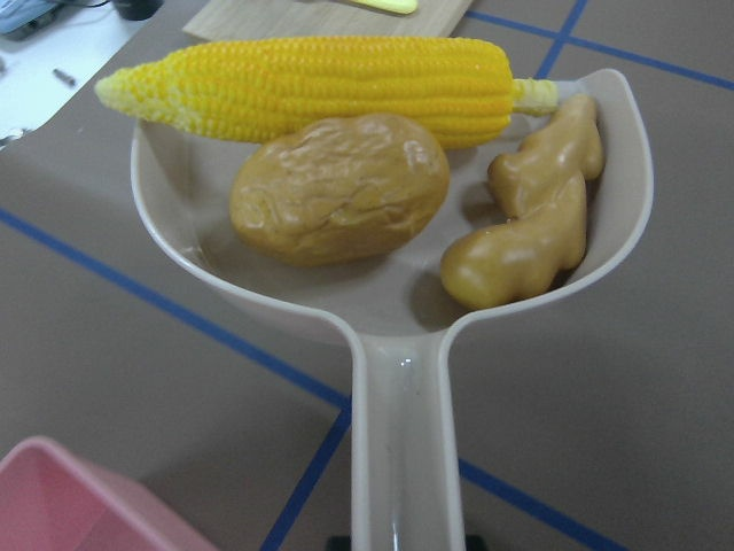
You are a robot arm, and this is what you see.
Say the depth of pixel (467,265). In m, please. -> About 0.206 meters.
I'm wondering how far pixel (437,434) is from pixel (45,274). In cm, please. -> About 45.0 centimeters.
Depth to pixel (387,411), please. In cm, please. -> Around 15.3 centimeters.
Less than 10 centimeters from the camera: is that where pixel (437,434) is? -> nope
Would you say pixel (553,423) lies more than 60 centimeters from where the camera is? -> nope
